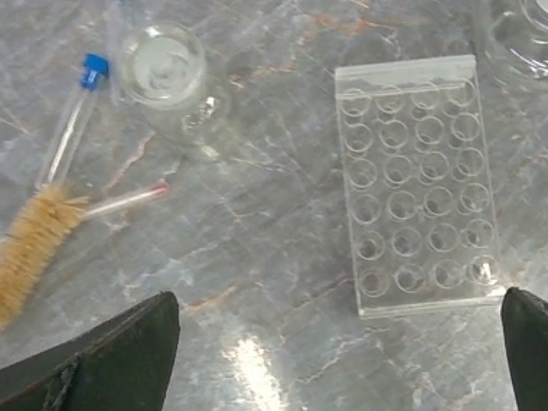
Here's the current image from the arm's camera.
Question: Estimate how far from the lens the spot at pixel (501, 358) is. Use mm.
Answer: About 298 mm.

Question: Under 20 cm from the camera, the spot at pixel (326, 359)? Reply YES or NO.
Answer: NO.

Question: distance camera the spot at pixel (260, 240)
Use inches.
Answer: About 12.8 in.

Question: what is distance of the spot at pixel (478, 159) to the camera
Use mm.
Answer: About 287 mm.

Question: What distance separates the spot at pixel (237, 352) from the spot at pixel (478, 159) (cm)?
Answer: About 16.8 cm.

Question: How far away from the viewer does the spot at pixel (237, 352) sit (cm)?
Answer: About 31.6 cm.

